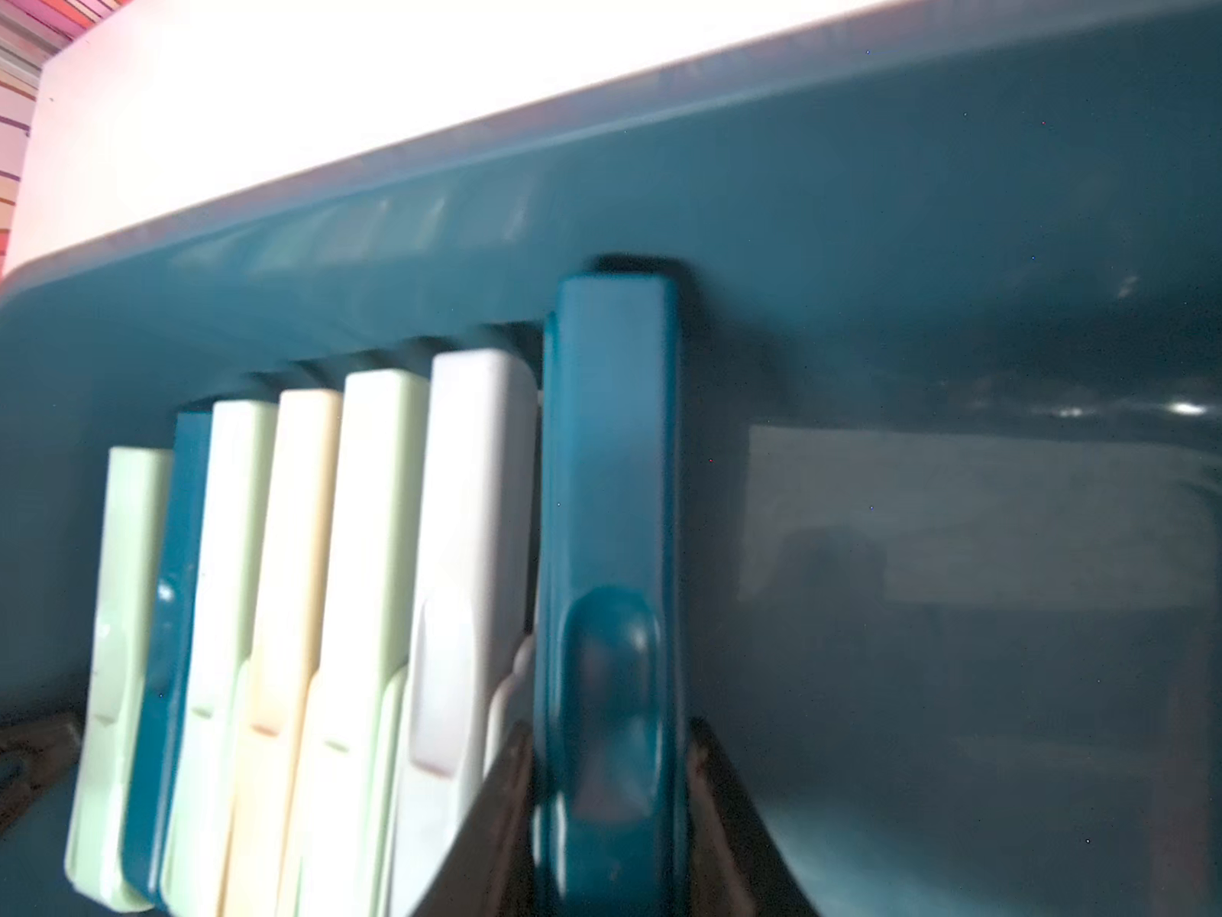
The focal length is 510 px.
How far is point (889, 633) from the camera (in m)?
0.108
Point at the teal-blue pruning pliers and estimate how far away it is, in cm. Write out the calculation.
Pixel: (612, 475)
Edges: (537, 597), (677, 594)
Apparent span = √((677 - 537)² + (597 - 594)²) = 140 px
Actual span ≈ 2.2 cm
Distance from the camera = focal length · actual span / apparent span = 510 · 2.2 / 140 = 8.0 cm
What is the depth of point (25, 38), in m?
0.399
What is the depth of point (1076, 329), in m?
0.080
